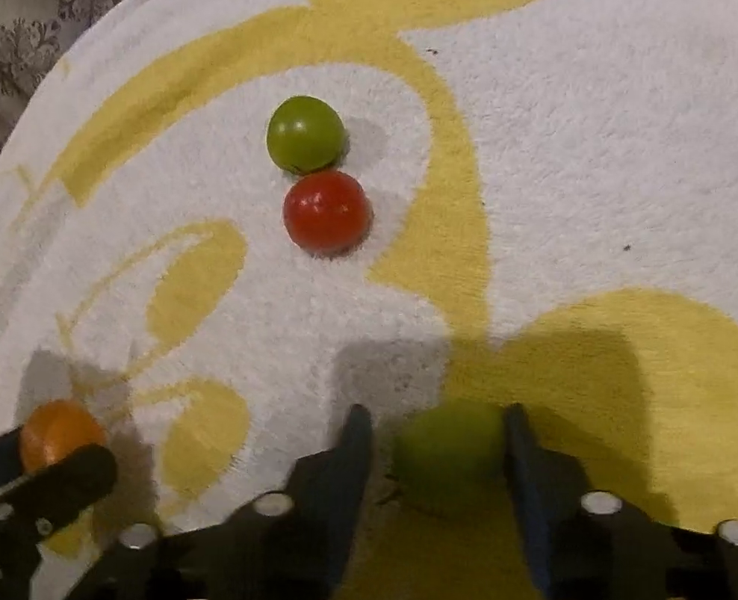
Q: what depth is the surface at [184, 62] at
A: 9.2 in
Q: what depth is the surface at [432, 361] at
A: 5.3 in
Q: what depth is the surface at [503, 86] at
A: 6.2 in
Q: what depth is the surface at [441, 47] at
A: 6.9 in
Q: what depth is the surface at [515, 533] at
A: 4.3 in
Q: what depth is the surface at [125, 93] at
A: 9.6 in
